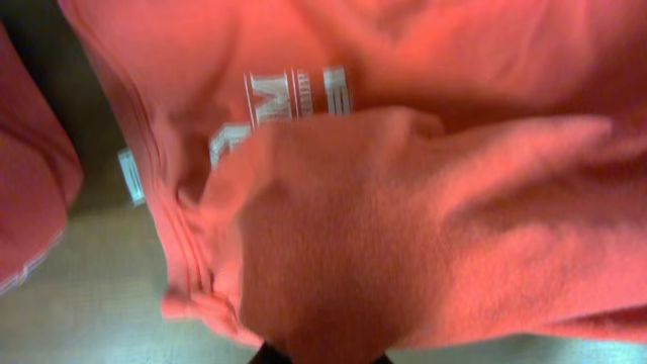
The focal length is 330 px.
### Range to the spot at pixel (81, 204)? Roughly is fine. Use a full sentence.
The distance from the camera to the spot at pixel (81, 204) is 223 mm.

### Please estimate how far the spot at pixel (591, 329) lies from the spot at pixel (179, 152). Roughly is fine. Use a full sentence.
From the spot at pixel (591, 329) to the spot at pixel (179, 152) it is 269 mm.

### How far would I have to move to get from the spot at pixel (505, 116) to the spot at pixel (362, 92) in a straight line? Roughly is fine. Use a full sentence.
Going straight from the spot at pixel (505, 116) to the spot at pixel (362, 92) covers 91 mm.

### Please tell me the depth of the spot at pixel (505, 116) as seen from the camera. Roughly is fine. Use a full sentence.
The estimated depth of the spot at pixel (505, 116) from the camera is 204 mm.

### Work out how far the spot at pixel (179, 152) is from the camera's viewpoint. Roughly is fine. Use a full sentence.
The spot at pixel (179, 152) appears at a camera distance of 201 mm.

### Could you work out the distance between the spot at pixel (203, 331) and the spot at pixel (81, 204)? Roughly is fine. Use a full sentence.
The Euclidean distance from the spot at pixel (203, 331) to the spot at pixel (81, 204) measures 120 mm.

### Camera-to-spot at pixel (362, 92) range? Roughly is fine. Use a full sentence.
The distance from the camera to the spot at pixel (362, 92) is 206 mm.

### camera to the spot at pixel (196, 265) distance pls
Roughly is fine. Use a full sentence.
The spot at pixel (196, 265) is at a depth of 209 mm.

